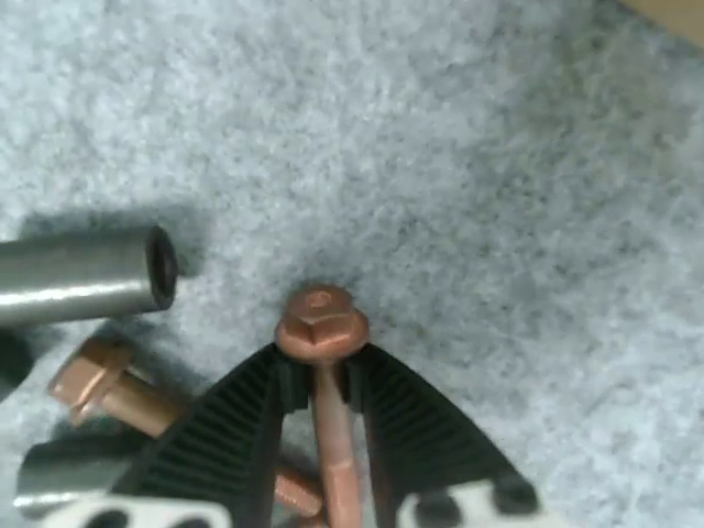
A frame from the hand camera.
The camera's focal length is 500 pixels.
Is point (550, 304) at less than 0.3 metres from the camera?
yes
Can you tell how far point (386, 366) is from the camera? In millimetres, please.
110 millimetres
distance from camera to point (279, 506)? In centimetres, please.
14.0 centimetres
